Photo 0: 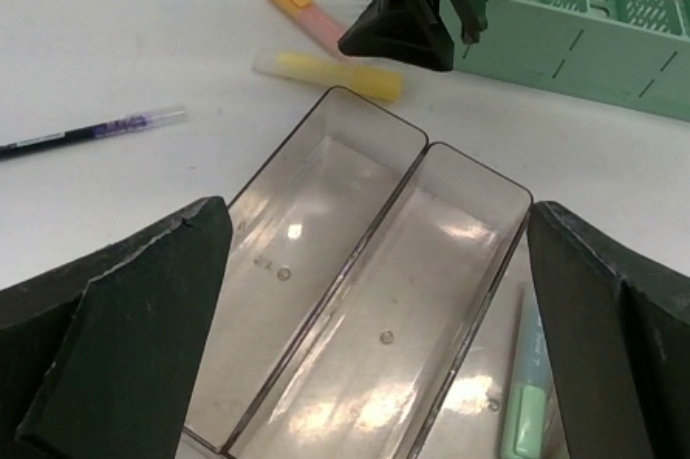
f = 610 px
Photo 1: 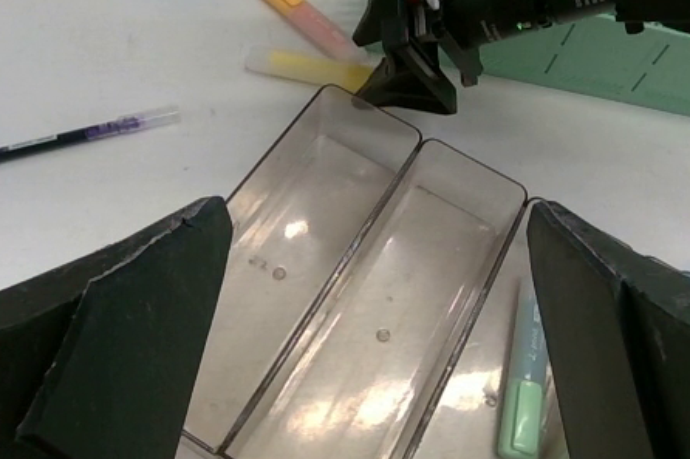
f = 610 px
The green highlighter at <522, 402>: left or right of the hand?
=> In this image, the green highlighter at <522, 402> sits on the gripper's right.
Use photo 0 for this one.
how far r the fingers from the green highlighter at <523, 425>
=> The green highlighter at <523, 425> lies roughly 10.6 inches from the fingertips.
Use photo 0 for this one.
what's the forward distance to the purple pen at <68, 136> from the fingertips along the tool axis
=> For the fingertips to be even with the purple pen at <68, 136>, the arm must advance 7.4 inches.
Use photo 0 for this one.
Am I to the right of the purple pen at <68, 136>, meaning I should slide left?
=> Yes.
